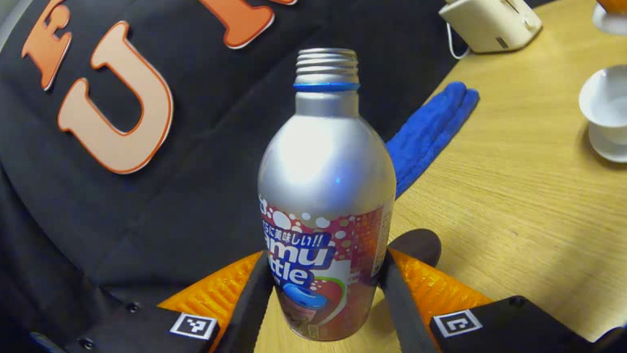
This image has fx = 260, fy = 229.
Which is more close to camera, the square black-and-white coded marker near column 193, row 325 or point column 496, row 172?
The square black-and-white coded marker near column 193, row 325
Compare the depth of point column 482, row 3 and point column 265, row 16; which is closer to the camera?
Point column 482, row 3
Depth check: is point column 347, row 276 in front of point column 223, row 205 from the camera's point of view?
Yes
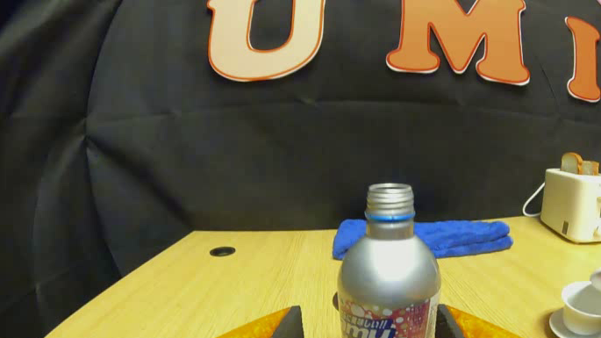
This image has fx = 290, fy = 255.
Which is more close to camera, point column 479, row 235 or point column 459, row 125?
Point column 479, row 235
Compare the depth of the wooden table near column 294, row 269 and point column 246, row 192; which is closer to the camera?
The wooden table near column 294, row 269
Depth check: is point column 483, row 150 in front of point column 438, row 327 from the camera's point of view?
No
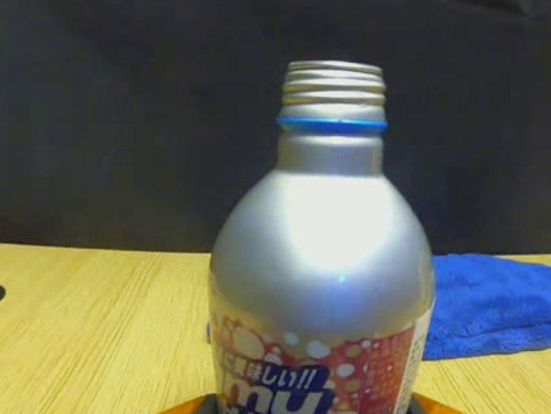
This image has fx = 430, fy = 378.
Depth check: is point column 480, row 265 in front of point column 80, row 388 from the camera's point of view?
No
